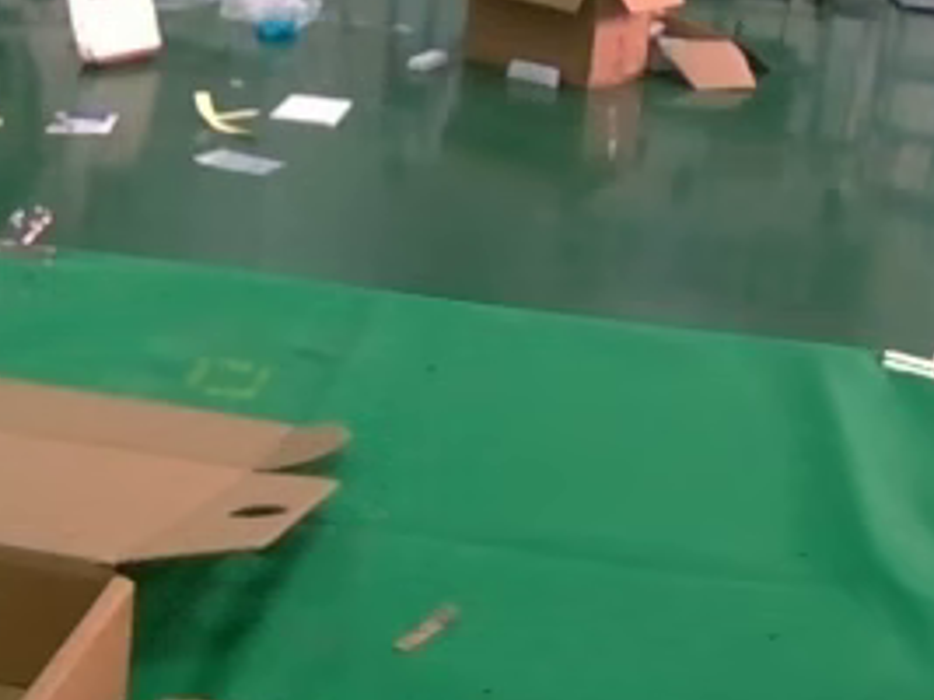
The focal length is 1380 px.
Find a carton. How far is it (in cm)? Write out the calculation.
Position in the image: (568, 15)
Opposite edges: (472, 4), (652, 25)
Span in pixels = sqrt((652 - 472)^2 + (25 - 4)^2) = 181 px
Actual span: about 63.6 cm
Distance from the camera = focal length * actual span / span in pixels = 1380 * 63.6 / 181 = 484.9 cm
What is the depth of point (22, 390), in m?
0.705
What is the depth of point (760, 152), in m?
4.204
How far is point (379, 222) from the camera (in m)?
3.299
